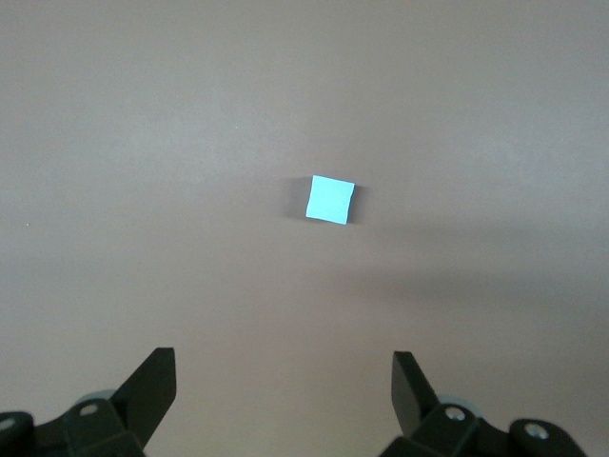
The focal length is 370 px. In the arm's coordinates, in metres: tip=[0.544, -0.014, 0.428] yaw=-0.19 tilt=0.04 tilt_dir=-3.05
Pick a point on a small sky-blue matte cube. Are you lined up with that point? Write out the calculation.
Small sky-blue matte cube: pixel (330, 200)
Going straight down, the gripper lands at: (312, 244)
Offset right in the picture ≈ 0.029 m
Offset up in the picture ≈ 0.071 m
Picture right, in the arm's axes = (cos(yaw), sin(yaw)) = (cos(-0.19), sin(-0.19)) = (0.982, -0.189)
Picture up, in the arm's axes = (-sin(yaw), cos(yaw)) = (0.189, 0.982)
Move = offset right × picture right + offset up × picture up = 0.029 × (0.982, -0.189) + 0.071 × (0.189, 0.982) = (0.042, 0.064) m
New position = tip + move = (0.544, -0.014) + (0.042, 0.064) = (0.586, 0.050) m
Distance to move = √(0.042² + 0.064²) = 0.077 m
Lined up (within 0.02 m)? 0.077 ≥ 0.02, so no
